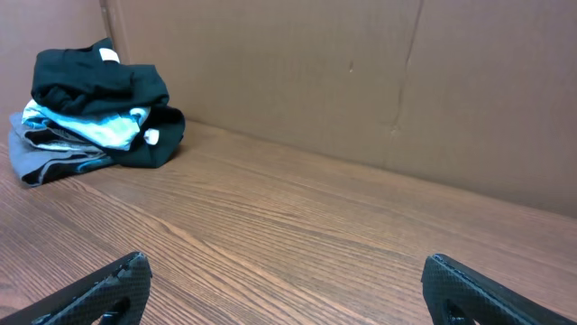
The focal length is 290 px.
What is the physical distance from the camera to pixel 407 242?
1.352 feet

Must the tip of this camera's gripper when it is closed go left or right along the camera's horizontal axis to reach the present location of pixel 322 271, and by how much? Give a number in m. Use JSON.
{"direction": "right", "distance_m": 0.044}

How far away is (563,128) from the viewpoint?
45.7cm

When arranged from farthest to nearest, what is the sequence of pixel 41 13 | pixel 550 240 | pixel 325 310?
pixel 41 13 → pixel 550 240 → pixel 325 310

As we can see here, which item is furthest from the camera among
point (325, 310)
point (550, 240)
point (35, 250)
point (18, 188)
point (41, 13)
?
point (41, 13)

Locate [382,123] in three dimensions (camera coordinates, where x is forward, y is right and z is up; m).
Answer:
(0.591, 0.196, 0.077)

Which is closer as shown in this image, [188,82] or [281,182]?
[281,182]

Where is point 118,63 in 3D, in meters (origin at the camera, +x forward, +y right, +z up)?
(0.592, -0.342, 0.199)

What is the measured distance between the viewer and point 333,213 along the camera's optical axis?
47.0 centimetres

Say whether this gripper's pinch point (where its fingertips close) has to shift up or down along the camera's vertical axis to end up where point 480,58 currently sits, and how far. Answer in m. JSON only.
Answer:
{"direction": "up", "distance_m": 0.202}

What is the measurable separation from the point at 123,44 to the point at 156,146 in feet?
1.676

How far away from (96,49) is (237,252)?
0.515 m

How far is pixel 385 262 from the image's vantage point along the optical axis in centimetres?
37.4

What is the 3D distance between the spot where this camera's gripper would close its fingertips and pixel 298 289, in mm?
257

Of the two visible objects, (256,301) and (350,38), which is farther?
(350,38)

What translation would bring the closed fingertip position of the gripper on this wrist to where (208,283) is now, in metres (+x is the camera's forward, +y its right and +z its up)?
(0.234, -0.087, -0.102)

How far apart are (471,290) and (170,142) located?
618 millimetres

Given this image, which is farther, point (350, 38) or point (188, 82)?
point (188, 82)

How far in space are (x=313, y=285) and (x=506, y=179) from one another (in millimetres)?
432

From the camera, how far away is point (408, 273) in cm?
35.8

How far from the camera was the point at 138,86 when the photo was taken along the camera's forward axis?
574mm

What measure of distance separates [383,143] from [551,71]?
0.915 feet

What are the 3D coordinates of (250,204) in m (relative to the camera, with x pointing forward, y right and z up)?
(0.479, -0.059, -0.070)

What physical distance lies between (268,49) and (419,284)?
0.533 metres

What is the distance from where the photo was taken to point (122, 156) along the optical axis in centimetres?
56.2

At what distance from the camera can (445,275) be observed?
0.082 meters

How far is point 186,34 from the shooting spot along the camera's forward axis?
0.746 metres
